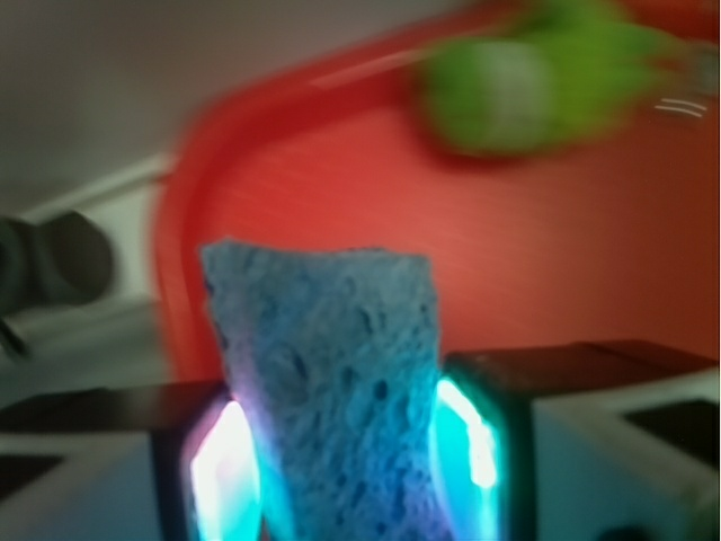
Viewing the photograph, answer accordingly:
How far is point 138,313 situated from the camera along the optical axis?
15.4cm

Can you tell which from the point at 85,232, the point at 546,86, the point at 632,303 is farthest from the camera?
the point at 85,232

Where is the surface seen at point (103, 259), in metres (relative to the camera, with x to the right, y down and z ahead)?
(-0.100, -0.007, 0.151)

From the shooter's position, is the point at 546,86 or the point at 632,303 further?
the point at 632,303

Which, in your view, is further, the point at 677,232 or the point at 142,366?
the point at 142,366

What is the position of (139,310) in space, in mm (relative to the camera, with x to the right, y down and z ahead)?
(-86, 15, 154)

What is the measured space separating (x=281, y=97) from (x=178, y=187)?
0.050 m

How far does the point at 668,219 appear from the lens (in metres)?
0.121

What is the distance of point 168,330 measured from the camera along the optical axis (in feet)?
0.428

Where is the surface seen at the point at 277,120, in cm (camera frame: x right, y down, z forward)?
(-2.4, -5.7, 13.4)

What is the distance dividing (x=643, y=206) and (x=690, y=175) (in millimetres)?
22

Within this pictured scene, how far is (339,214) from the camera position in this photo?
13.7 centimetres

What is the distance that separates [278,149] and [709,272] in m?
0.163

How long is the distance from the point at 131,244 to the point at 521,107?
154mm

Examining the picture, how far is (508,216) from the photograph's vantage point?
0.129 meters

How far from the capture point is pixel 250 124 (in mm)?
133

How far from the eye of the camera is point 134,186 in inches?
5.99

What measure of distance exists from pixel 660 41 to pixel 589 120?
0.200 feet

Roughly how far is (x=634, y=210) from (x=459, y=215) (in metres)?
0.061

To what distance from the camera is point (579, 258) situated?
0.125 meters

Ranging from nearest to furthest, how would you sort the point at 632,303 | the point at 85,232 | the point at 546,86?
the point at 546,86
the point at 632,303
the point at 85,232

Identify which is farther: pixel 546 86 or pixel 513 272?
pixel 513 272

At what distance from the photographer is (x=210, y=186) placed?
0.140m
